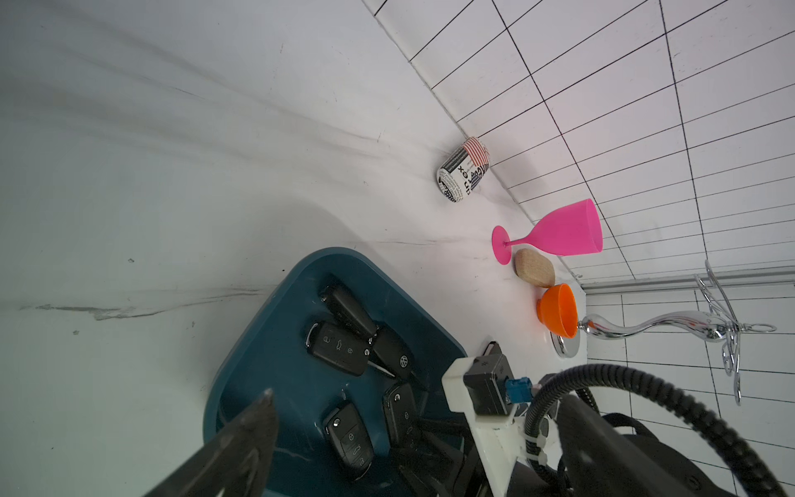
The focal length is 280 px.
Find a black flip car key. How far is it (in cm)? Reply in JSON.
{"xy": [338, 299], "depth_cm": 26.1}
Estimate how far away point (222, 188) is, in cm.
23.5
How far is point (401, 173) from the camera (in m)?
0.40
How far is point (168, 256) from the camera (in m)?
0.20
